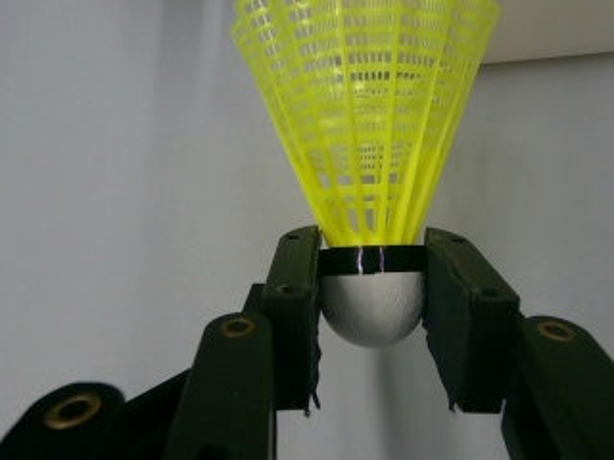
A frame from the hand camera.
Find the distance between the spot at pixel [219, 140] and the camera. 17.5 cm
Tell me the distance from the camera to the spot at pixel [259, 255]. 15.6 cm
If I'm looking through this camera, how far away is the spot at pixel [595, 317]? 13.1 cm
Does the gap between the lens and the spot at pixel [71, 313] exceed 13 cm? Yes
